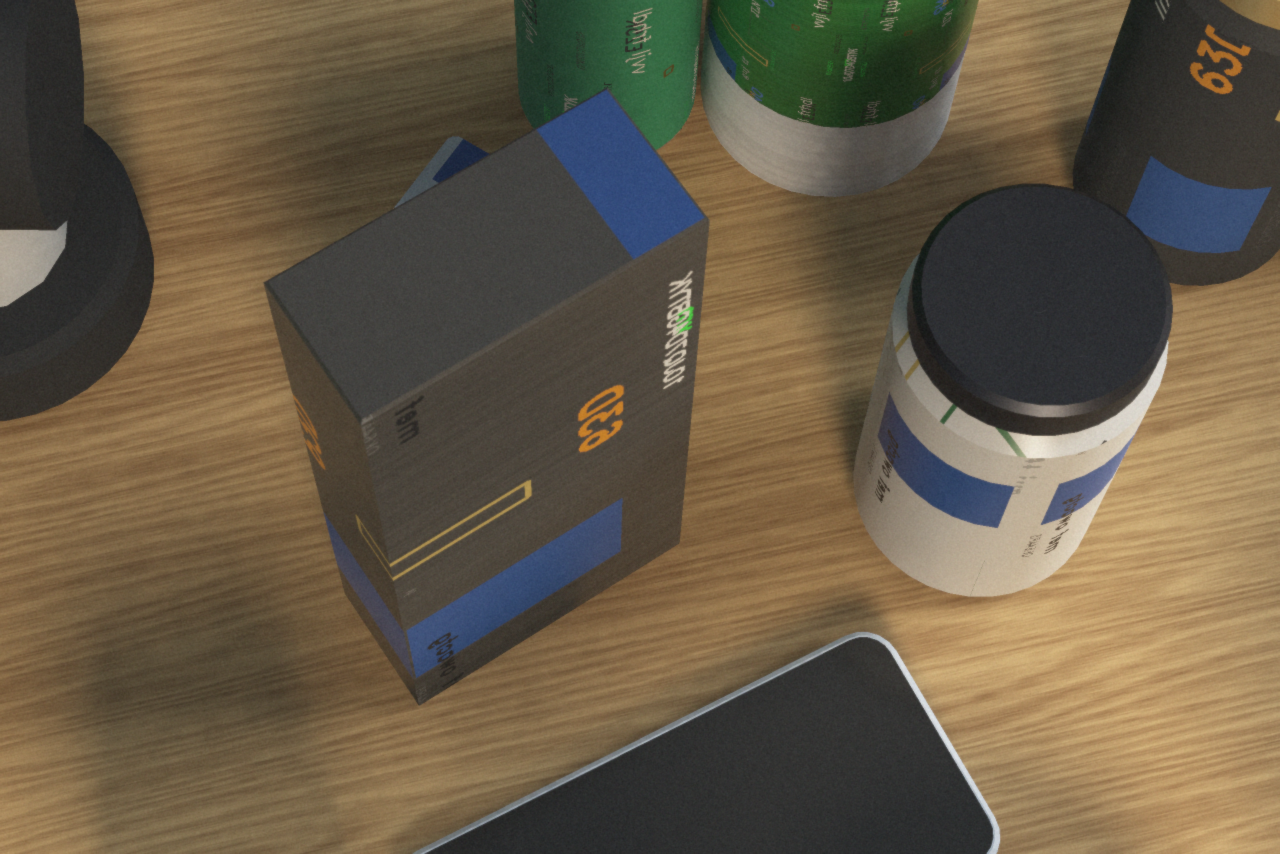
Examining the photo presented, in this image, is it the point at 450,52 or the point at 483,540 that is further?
the point at 450,52

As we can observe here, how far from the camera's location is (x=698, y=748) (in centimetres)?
66.4

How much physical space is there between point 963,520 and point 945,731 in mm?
69

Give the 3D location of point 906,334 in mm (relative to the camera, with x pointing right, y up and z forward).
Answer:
(64, 22, 605)

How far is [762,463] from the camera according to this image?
70.6 cm

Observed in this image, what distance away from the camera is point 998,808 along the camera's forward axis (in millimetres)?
668

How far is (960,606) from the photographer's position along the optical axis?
0.691m

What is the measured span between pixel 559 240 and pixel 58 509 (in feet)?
0.779

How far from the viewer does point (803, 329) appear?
724 mm

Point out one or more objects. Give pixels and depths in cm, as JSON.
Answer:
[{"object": "jar", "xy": [1010, 387], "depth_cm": 58.1}]

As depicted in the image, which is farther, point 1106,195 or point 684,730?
point 1106,195

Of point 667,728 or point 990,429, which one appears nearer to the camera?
point 990,429

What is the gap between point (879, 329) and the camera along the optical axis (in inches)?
28.50

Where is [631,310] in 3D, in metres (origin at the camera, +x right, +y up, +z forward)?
(-0.002, 0.025, 0.538)

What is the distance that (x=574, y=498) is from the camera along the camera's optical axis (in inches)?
24.16

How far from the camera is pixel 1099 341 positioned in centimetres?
58.6

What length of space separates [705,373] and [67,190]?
0.615 feet

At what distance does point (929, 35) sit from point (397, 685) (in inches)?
8.90
